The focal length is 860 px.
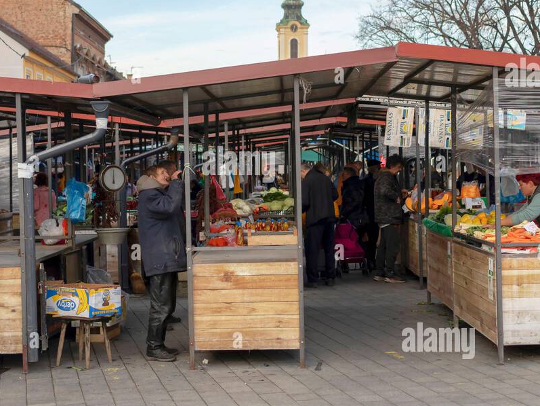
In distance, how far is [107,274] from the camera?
964cm

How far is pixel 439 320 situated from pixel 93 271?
13.7 ft

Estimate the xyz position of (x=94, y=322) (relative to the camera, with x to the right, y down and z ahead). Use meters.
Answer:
(-1.71, 1.17, 8.38)

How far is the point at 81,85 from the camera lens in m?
8.24

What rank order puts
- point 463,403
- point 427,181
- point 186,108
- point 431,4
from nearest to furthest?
point 463,403 → point 186,108 → point 427,181 → point 431,4

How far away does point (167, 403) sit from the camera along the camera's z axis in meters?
6.86

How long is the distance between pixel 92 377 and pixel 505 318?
12.6 ft

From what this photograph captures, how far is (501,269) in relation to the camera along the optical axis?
8.04m

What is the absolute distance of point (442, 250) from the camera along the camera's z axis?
10620mm

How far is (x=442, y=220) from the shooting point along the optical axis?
38.8ft

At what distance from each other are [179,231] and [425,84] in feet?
11.8

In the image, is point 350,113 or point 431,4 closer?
point 350,113

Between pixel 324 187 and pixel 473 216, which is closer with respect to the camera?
pixel 473 216

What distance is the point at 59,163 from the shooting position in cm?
2799

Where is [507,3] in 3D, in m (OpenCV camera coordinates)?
(10.14, -8.49, 37.20)

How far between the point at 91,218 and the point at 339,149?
17.1m

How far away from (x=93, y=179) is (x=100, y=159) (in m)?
2.90

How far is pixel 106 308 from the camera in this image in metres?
8.37

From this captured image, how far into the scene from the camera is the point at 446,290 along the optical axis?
1042cm

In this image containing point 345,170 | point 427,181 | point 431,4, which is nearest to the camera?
point 427,181

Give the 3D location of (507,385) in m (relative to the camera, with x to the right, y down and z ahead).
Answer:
(1.99, 1.53, 7.34)

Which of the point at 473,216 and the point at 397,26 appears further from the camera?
the point at 397,26

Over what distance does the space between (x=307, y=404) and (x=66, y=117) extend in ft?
15.8
